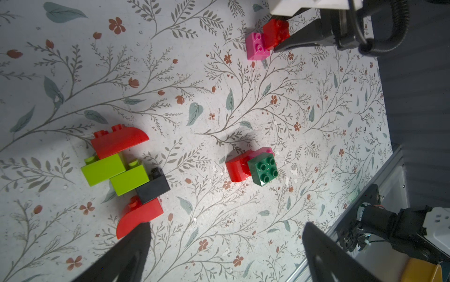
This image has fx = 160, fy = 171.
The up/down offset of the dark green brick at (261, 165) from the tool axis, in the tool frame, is 29 millimetres down.
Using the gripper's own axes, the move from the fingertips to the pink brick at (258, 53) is 53 millimetres to the right, 90 millimetres up and 213 millimetres forward.
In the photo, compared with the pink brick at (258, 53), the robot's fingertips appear lower.
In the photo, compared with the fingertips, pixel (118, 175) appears higher.
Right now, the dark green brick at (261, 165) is 117 millimetres from the gripper tips.
